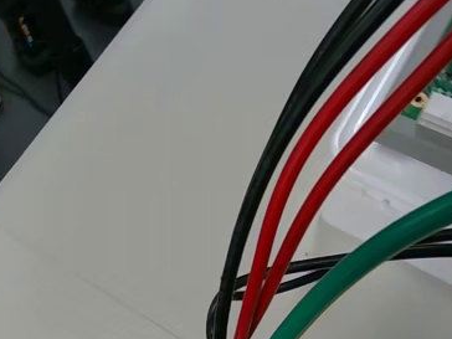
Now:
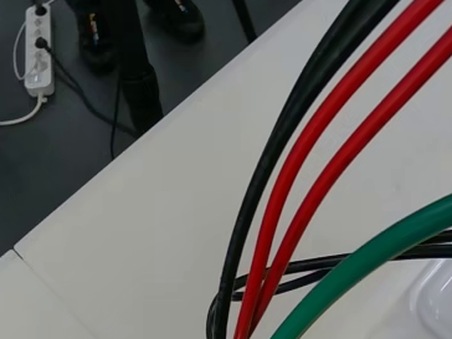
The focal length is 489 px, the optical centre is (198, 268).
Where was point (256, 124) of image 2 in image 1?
[178, 52]
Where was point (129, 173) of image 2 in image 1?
[70, 122]
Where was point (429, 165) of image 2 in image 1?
hidden
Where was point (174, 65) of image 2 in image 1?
hidden
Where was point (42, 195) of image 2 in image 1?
hidden
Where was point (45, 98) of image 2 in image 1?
out of view
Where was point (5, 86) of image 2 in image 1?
out of view
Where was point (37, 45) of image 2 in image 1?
out of view
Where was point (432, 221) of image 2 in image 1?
on the gripper
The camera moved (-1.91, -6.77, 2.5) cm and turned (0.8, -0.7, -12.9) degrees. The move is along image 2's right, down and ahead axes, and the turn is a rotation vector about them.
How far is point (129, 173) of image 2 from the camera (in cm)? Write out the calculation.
Match in image 1: (70, 122)
Lens distortion: small
With the camera's turn undone = (70, 122) rotated by (-0.8, 0.7, 12.9) degrees = (112, 106)
Parallax in y = 106 - 173 = -67 px
Pixels from centre = 106 - 268 = -162 px
Depth = (focal length × move down - pixels from centre × move ahead) / parallax = (489 × (-6.77) - (-162) × 2.5) / (-67) = (-3310.53 - (-405)) / (-67) = -2905.53 / (-67) = 43.4 cm
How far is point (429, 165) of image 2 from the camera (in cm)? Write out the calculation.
Match in image 1: hidden, so can't triangulate
Depth ≈ 41.0 cm
